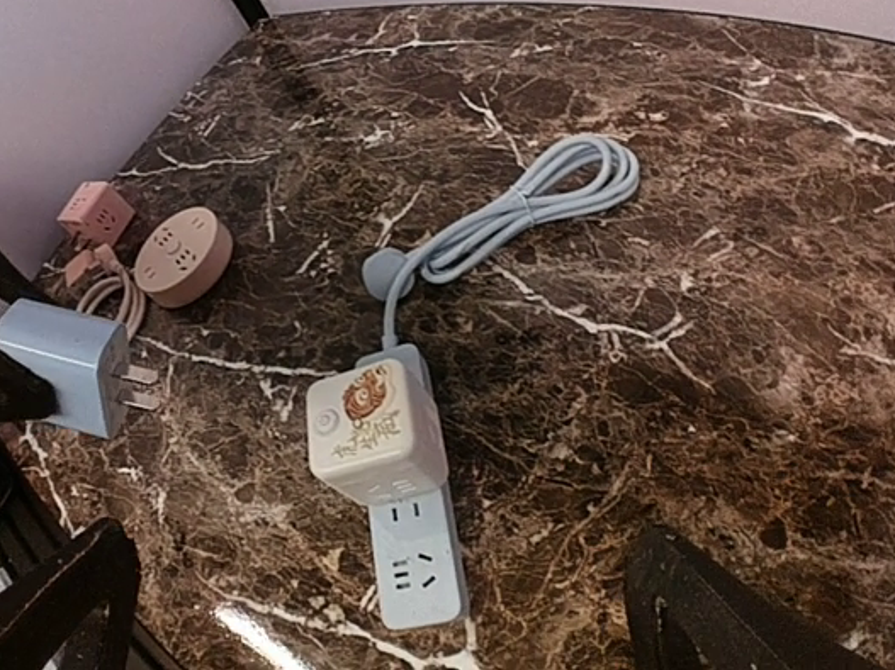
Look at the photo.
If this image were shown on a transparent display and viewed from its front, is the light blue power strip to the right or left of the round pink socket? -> Right
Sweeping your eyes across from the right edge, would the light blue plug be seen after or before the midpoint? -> After
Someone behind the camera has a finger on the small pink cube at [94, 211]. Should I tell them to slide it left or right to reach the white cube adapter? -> Right
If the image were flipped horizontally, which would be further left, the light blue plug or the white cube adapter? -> The white cube adapter
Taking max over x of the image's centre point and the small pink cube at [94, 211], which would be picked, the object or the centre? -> The centre
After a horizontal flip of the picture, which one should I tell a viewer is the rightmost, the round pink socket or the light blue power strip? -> The round pink socket
